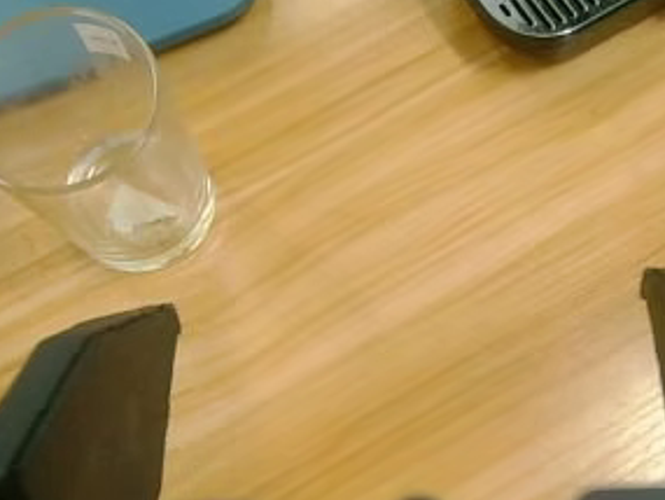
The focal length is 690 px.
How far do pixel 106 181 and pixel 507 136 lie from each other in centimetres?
18.1

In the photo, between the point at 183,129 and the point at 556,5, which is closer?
the point at 183,129

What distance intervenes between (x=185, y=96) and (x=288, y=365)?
0.467ft

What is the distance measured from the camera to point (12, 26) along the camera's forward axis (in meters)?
0.269

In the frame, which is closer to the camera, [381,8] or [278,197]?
[278,197]

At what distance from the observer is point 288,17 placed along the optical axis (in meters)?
0.368

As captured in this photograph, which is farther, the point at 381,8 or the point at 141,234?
the point at 381,8

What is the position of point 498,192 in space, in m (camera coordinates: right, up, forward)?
(0.077, 0.026, 0.323)

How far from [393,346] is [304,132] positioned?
0.371ft

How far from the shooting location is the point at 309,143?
34.1 cm

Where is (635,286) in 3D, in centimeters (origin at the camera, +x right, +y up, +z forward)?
(13.5, -1.5, 29.9)

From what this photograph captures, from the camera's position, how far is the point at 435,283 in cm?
30.9

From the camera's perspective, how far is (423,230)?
1.046 ft

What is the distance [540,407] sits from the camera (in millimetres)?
283

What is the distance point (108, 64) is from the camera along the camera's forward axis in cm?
30.1

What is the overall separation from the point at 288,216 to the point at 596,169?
145 mm

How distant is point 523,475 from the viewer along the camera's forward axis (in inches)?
10.73

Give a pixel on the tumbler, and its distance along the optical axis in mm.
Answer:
(80, 141), 347 mm
